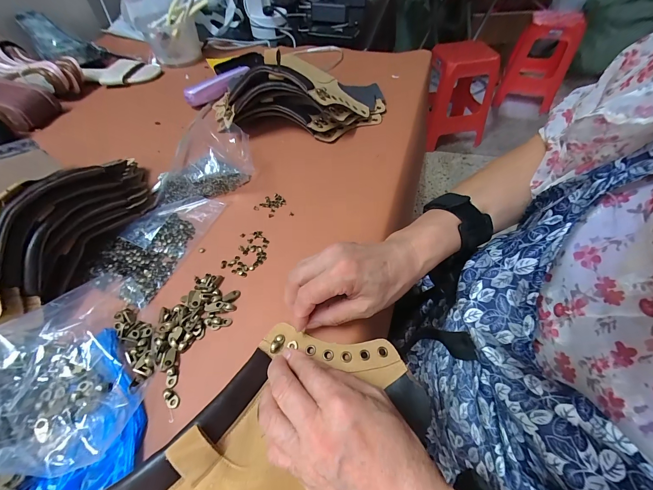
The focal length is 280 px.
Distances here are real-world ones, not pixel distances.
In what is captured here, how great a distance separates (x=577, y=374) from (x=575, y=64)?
89.54 inches

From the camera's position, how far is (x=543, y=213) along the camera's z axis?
0.733 feet

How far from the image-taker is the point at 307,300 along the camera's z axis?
0.735ft

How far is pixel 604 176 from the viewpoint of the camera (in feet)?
0.596

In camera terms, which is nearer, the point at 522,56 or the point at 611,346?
the point at 611,346

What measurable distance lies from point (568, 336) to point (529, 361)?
0.095 ft

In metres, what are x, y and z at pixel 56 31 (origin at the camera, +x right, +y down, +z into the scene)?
(-0.637, -0.504, 0.653)

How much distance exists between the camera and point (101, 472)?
201 millimetres

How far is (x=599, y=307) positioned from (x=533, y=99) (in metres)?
2.055

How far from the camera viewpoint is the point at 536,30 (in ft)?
4.972

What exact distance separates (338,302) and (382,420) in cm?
9.5

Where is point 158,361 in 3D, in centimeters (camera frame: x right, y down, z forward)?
(-15.2, 10.5, 25.1)

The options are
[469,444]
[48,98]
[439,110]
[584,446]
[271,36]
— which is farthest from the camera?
[439,110]

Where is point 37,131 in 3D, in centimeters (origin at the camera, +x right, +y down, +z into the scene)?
(-52.9, -20.7, 50.6)

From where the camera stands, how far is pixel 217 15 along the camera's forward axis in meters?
0.779

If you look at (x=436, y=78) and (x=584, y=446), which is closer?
(x=584, y=446)

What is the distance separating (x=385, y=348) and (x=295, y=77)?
358mm

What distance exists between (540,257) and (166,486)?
291mm

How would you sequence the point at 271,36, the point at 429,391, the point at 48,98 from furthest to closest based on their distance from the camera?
the point at 271,36 > the point at 48,98 > the point at 429,391

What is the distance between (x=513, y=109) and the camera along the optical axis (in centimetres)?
166.9

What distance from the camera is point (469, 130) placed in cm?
150.7

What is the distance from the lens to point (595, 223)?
0.181 meters

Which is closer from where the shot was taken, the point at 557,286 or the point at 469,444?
the point at 557,286
